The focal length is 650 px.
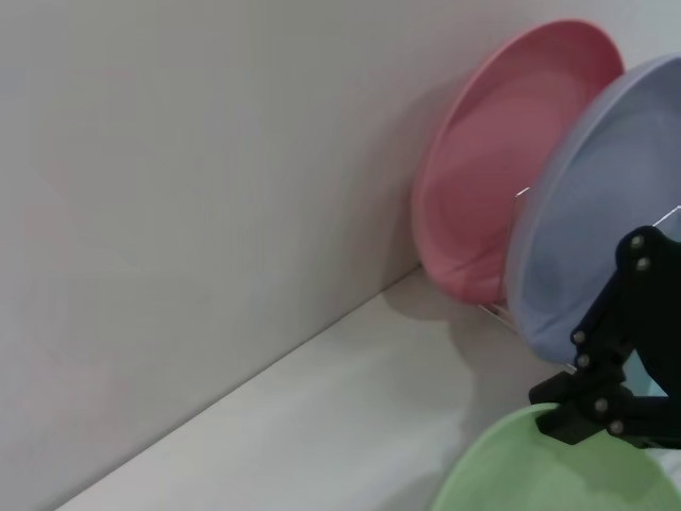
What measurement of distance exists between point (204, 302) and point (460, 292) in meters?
0.178

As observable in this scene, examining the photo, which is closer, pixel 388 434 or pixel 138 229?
pixel 138 229

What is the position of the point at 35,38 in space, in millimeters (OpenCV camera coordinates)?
(-118, -87, 260)

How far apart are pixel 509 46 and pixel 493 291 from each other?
172 mm

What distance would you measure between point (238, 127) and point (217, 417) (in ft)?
0.696

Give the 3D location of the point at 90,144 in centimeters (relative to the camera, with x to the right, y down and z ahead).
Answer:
(-10.9, -5.2, 29.5)

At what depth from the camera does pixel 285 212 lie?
39.6 centimetres

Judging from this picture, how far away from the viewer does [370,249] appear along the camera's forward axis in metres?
0.471

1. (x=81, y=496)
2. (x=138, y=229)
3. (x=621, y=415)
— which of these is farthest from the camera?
(x=81, y=496)

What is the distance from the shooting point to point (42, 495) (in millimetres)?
402

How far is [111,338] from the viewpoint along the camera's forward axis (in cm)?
36.6

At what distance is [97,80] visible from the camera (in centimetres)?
28.2

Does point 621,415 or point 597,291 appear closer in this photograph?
point 621,415

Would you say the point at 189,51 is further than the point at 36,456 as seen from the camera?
No

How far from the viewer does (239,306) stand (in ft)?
1.371

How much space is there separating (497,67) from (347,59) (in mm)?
102

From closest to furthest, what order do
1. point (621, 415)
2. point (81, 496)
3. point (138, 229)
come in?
point (621, 415), point (138, 229), point (81, 496)

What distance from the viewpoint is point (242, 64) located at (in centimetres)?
32.0

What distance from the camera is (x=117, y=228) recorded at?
1.076 feet

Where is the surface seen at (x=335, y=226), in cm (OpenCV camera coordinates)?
(0.2, -2.1, 43.2)

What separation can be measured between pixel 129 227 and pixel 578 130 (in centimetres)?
22.8

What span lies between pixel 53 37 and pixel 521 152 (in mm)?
316

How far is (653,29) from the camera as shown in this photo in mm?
557
